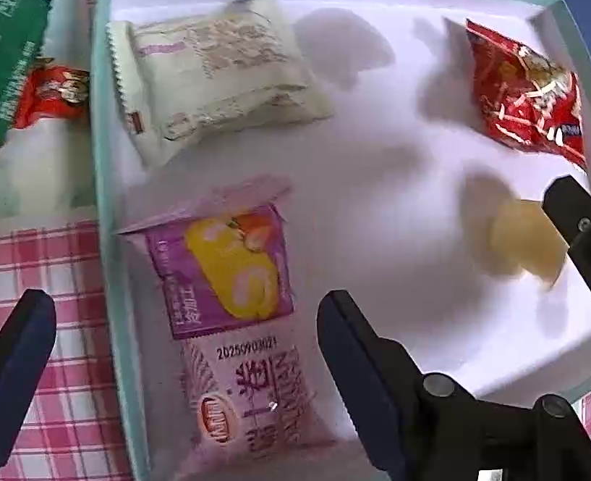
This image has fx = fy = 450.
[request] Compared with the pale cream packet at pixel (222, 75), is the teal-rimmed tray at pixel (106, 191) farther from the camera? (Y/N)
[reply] N
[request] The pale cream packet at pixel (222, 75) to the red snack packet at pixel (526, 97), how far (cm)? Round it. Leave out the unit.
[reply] 15
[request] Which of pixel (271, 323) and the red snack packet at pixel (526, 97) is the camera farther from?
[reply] red snack packet at pixel (526, 97)
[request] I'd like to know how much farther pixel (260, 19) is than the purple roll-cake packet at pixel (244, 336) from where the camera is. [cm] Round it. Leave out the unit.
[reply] 4
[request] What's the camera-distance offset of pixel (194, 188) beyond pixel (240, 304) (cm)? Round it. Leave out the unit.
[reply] 4
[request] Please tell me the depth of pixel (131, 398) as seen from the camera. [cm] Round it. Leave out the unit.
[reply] 14
